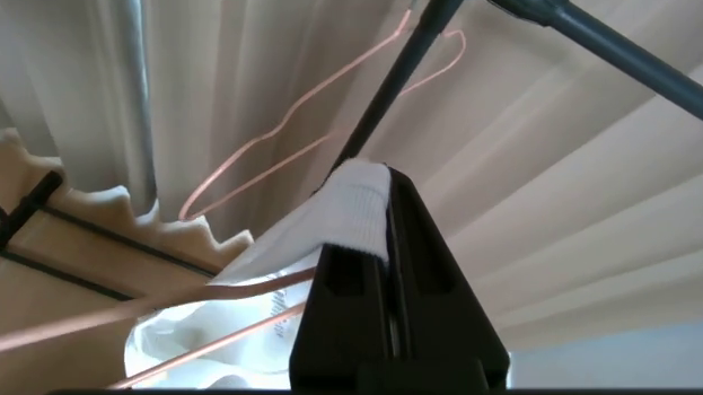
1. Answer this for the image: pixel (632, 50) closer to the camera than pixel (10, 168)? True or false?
True.
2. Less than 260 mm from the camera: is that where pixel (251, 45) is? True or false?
False.
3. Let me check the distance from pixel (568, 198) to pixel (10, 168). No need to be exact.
About 1589 mm.
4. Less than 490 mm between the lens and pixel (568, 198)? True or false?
False.
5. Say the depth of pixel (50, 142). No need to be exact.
About 1103 mm.
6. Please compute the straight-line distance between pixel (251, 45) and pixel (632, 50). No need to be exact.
About 528 mm.
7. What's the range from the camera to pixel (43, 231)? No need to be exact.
About 1111 mm.
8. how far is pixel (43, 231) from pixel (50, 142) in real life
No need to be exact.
About 276 mm.
